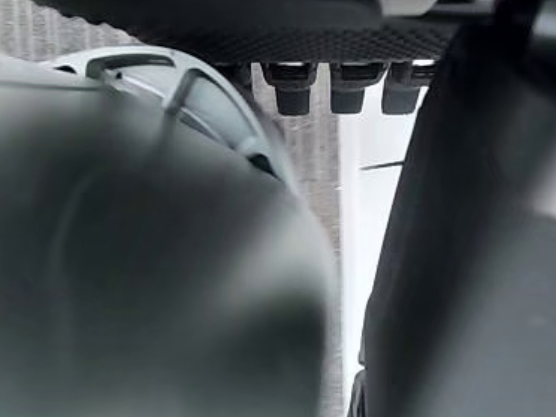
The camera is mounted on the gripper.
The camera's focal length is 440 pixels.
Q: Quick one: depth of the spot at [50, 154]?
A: around 144 mm
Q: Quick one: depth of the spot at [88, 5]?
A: around 68 mm
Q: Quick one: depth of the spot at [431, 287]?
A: around 59 mm
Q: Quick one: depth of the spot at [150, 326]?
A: around 116 mm
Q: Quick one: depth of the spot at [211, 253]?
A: around 144 mm
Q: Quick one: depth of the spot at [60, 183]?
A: around 137 mm
